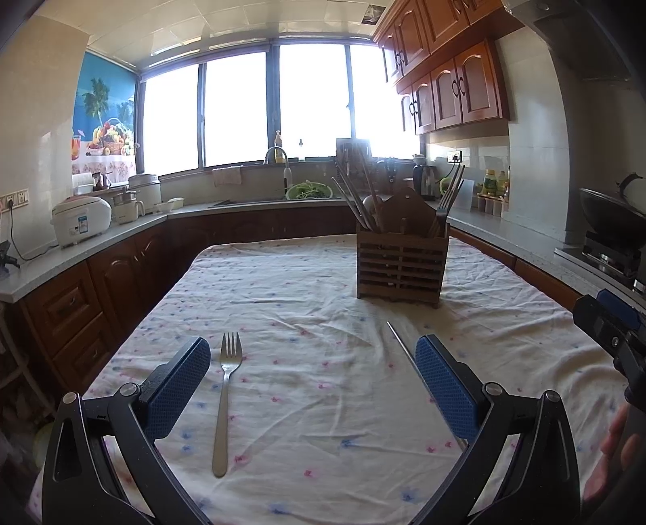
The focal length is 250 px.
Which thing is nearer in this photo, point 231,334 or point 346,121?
point 231,334

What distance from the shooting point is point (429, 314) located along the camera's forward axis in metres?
0.352

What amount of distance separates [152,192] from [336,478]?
6.285 feet

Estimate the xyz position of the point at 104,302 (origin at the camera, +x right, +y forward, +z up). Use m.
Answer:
(-0.872, 0.781, -0.159)

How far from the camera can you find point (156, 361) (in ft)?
0.862

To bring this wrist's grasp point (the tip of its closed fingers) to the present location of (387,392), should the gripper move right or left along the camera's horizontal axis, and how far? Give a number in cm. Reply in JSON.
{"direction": "right", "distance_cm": 7.9}

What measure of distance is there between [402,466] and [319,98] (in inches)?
90.01

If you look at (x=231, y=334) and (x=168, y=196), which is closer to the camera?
(x=231, y=334)

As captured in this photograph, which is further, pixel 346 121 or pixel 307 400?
pixel 346 121

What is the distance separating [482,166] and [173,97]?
2585 millimetres

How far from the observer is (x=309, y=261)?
1.938 ft

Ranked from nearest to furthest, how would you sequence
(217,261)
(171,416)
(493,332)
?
(171,416) < (493,332) < (217,261)

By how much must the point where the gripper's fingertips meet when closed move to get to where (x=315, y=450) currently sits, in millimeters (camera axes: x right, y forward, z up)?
(5, 35, -119)

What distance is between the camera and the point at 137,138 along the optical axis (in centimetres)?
171.7

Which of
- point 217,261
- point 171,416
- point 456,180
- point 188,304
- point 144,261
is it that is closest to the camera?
point 171,416

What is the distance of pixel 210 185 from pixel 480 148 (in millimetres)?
1983

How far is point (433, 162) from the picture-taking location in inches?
72.62

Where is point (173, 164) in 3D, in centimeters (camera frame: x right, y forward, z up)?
(-125.8, 190.6, 91.8)

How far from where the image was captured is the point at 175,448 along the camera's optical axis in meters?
0.153

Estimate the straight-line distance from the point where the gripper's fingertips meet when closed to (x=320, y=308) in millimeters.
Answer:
266

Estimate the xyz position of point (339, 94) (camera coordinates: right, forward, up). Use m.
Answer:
(0.251, 1.780, 1.476)

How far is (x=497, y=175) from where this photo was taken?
3.481 ft

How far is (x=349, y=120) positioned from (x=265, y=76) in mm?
856

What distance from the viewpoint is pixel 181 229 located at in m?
1.377

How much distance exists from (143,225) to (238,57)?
5.780ft

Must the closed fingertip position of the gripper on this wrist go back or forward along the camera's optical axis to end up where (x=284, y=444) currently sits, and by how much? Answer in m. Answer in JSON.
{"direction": "forward", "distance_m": 0.042}

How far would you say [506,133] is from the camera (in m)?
0.876
